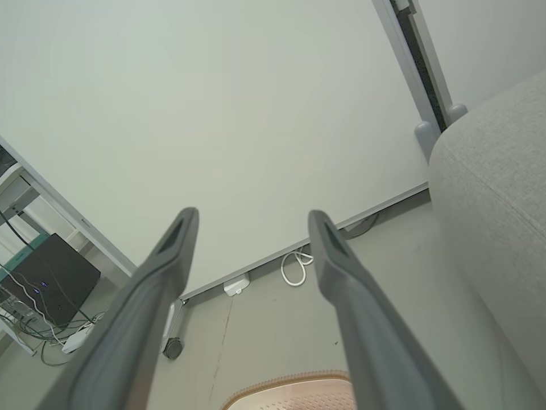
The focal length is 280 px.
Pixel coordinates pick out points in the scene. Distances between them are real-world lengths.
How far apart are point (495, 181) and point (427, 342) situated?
1.226 feet

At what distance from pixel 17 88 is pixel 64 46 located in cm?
18.9

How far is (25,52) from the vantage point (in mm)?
608

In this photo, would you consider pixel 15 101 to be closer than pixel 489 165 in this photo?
No

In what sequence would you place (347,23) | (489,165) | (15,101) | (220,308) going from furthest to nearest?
(220,308) > (15,101) > (347,23) > (489,165)

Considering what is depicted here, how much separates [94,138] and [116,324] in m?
0.820

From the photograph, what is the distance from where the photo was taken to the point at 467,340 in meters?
0.511

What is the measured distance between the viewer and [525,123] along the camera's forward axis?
0.324m

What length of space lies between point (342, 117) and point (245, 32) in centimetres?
29.1

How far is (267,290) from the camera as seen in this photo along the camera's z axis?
0.916m

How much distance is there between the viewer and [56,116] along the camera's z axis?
2.255ft

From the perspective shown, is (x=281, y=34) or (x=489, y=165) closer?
(x=489, y=165)

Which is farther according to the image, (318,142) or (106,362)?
(318,142)

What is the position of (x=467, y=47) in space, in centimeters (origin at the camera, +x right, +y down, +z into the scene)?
(41.9, -33.9, 60.5)

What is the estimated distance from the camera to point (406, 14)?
582 mm

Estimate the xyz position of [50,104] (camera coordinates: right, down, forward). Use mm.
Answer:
(-577, -261, 671)

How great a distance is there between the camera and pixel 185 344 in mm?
930

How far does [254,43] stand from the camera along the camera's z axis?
0.605 metres

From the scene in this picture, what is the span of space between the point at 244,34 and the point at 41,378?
190.7cm

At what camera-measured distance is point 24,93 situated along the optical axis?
2.154 ft

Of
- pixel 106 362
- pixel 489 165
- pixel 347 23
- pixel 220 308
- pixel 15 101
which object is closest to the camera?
pixel 106 362

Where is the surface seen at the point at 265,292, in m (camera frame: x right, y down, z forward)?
(-0.028, 0.286, 0.914)

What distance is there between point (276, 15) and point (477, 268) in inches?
22.96
